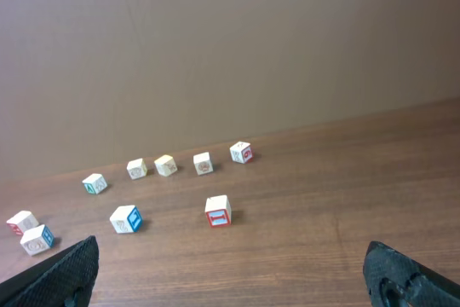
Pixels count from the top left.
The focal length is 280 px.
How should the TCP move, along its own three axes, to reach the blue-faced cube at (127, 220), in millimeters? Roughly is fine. left 156; down 190; forward 257
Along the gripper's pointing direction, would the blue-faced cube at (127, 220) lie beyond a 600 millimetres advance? no
